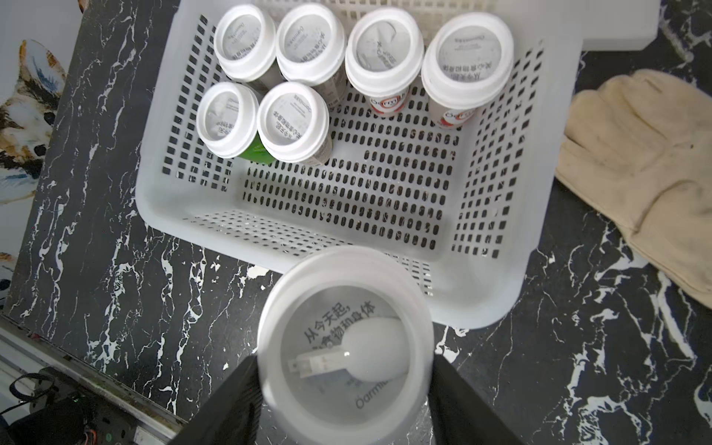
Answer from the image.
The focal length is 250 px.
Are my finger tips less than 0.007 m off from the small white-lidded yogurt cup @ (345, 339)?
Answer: No.
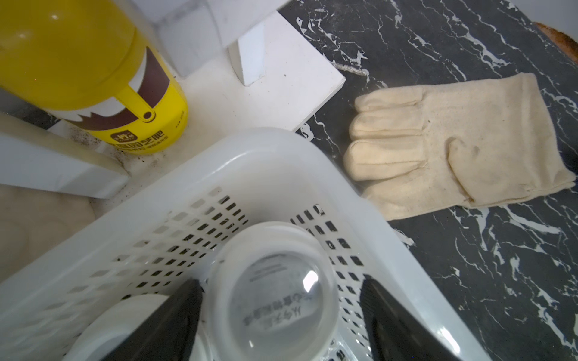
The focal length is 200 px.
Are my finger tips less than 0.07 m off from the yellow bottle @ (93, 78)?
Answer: No.
